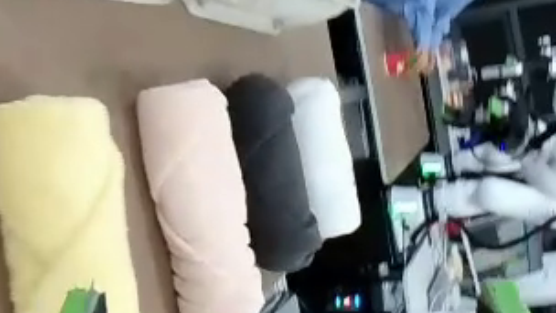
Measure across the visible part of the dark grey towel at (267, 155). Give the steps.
Physical span ~ 21.1 cm
Opposite edges: (251, 76), (292, 271)
Apparent span = sqrt((292 - 251)**2 + (271 - 76)**2) = 199 px
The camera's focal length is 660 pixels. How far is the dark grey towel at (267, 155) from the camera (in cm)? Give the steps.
Distance from the camera = focal length * physical span / apparent span = 660 * 21.1 / 199 = 70.0 cm
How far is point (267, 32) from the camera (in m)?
0.890
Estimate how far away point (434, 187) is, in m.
2.167
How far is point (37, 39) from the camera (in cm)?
44.3
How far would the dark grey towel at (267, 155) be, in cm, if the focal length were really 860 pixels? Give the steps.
Distance from the camera = focal length * physical span / apparent span = 860 * 21.1 / 199 = 91.2 cm
